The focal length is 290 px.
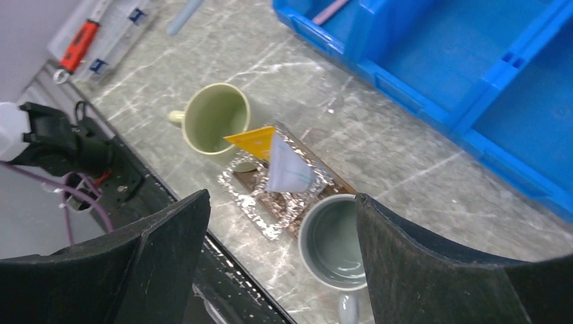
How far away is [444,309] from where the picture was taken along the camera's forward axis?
61 mm

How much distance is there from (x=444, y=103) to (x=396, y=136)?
2.94 inches

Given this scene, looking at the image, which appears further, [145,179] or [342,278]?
[145,179]

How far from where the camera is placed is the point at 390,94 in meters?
0.381

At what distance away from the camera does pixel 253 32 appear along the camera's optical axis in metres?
0.501

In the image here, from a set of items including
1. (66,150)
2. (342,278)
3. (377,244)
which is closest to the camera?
(377,244)

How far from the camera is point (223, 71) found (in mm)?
501

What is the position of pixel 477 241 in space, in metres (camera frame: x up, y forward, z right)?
(-0.097, 0.347, 0.222)

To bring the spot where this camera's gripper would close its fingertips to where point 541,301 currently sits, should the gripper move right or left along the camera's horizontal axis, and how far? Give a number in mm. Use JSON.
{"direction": "right", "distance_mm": 41}

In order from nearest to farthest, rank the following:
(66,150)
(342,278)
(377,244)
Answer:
1. (377,244)
2. (342,278)
3. (66,150)

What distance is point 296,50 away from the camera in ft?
1.542

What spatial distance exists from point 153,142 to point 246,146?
0.305 meters

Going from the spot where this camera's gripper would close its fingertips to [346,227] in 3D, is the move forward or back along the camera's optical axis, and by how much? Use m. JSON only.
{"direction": "forward", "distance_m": 0.211}

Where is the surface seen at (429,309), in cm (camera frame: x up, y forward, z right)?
(-3.4, 6.7, 3.2)

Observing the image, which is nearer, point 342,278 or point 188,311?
point 342,278

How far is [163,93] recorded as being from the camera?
0.528 metres

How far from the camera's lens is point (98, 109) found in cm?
56.4

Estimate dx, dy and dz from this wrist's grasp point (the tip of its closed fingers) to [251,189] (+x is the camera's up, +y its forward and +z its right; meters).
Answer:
(-0.013, 0.177, -0.039)

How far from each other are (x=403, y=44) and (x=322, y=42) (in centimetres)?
11.9

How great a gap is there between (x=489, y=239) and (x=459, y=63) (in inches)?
9.12

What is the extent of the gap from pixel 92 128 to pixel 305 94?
16.19 inches

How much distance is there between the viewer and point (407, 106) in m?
0.373

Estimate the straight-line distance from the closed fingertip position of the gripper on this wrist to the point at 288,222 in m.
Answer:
0.163

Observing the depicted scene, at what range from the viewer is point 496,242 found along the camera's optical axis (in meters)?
0.342

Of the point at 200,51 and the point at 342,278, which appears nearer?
the point at 342,278

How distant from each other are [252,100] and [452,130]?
0.236 metres

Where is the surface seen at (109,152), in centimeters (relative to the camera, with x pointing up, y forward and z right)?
(1.5, 51.0, -31.9)
